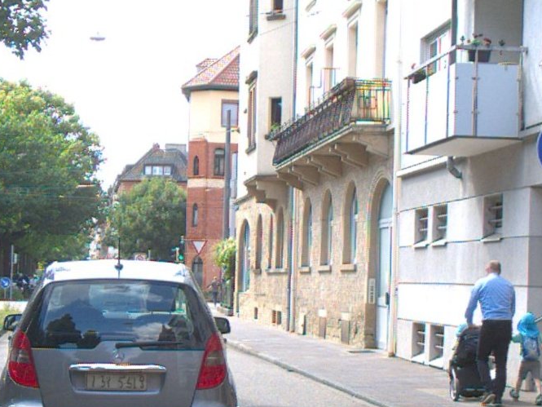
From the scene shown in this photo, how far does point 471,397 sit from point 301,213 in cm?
2129

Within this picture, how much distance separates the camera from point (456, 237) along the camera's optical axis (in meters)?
23.2

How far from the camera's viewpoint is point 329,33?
115ft

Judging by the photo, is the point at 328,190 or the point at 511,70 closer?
the point at 511,70

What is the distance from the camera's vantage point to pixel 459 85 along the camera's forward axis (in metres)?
19.7

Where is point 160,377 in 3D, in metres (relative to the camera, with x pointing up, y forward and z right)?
(-1.14, 8.96, -0.76)

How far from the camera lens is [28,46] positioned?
67.8 ft

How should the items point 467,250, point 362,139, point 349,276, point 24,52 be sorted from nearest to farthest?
point 24,52 < point 467,250 < point 362,139 < point 349,276

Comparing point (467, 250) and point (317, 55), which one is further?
point (317, 55)

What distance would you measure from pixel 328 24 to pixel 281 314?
34.5ft

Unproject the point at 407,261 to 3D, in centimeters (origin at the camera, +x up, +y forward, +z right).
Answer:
(-110, 2638, 267)

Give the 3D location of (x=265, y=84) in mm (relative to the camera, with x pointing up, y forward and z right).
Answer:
(3546, 41531, -201)

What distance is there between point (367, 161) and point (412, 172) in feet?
14.1

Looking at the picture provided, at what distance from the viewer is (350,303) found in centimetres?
3151

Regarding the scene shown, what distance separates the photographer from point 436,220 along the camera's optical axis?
24576 mm

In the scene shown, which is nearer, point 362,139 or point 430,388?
point 430,388

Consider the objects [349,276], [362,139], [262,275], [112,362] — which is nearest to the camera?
[112,362]

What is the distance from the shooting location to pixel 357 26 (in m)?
32.4

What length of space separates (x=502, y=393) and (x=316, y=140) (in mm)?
16139

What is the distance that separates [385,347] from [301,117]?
1179cm

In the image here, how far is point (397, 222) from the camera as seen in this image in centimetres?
2715

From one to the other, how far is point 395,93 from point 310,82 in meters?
11.4

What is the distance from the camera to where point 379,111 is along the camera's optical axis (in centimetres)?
2818
